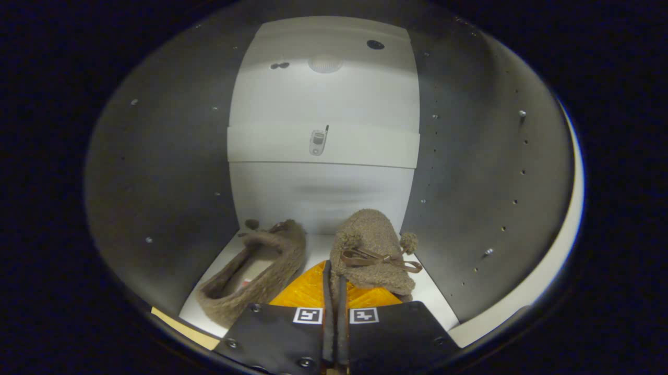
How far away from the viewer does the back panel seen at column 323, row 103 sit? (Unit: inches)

9.5 inches

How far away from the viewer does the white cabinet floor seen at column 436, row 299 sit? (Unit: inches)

6.3 inches

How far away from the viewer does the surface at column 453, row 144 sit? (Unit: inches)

7.1 inches

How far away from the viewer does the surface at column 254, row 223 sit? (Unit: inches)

12.4 inches

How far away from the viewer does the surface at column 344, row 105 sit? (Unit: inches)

9.6 inches

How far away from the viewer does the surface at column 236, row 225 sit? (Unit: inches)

11.8 inches

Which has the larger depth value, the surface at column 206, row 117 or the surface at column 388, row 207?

the surface at column 388, row 207

